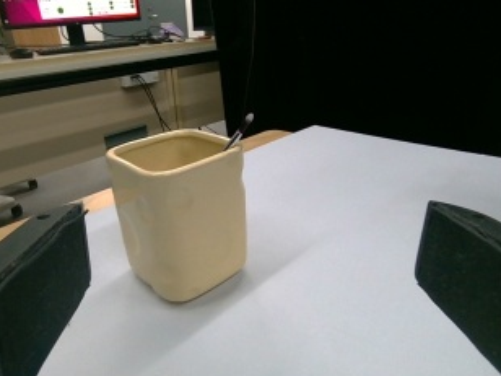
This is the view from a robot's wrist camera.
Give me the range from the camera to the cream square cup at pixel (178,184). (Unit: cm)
The distance between the lens and the cream square cup at pixel (178,184) is 22.1 centimeters.
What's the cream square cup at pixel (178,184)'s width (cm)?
The cream square cup at pixel (178,184) is roughly 9.4 centimeters across.
